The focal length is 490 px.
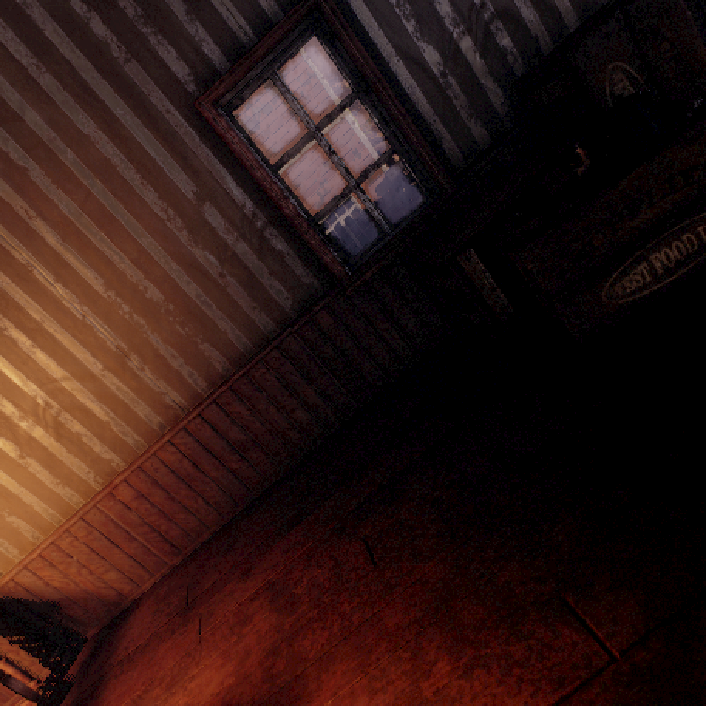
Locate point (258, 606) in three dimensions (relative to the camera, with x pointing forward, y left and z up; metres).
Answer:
(2.61, 0.53, -1.42)

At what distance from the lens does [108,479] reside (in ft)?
11.9

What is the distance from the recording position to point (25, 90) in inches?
121

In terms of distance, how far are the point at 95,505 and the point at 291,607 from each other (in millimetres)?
2051

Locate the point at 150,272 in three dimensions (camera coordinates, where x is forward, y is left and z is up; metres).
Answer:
(3.41, 1.41, 0.54)

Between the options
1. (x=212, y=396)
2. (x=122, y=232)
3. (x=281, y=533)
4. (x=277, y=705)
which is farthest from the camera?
(x=212, y=396)

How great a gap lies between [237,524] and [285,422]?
87 cm

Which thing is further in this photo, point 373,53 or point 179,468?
point 179,468

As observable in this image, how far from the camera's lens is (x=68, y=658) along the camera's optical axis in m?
3.72

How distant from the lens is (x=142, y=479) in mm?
3631

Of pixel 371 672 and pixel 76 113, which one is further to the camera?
pixel 76 113

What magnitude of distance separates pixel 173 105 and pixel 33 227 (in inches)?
47.4

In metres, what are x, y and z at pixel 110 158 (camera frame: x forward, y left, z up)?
(3.23, 1.57, 1.23)

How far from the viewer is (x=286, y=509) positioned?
10.9ft

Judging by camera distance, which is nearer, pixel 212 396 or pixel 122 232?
pixel 122 232

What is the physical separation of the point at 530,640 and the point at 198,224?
3.06 meters

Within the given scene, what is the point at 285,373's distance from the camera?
3686 millimetres

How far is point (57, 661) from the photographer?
3.66 meters

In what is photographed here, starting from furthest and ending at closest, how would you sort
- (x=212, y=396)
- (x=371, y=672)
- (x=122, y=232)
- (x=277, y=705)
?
1. (x=212, y=396)
2. (x=122, y=232)
3. (x=277, y=705)
4. (x=371, y=672)

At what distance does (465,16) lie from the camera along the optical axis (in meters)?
3.50

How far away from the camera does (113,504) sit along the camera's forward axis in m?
3.62

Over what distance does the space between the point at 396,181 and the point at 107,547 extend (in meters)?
12.1

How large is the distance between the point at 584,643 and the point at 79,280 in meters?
3.45
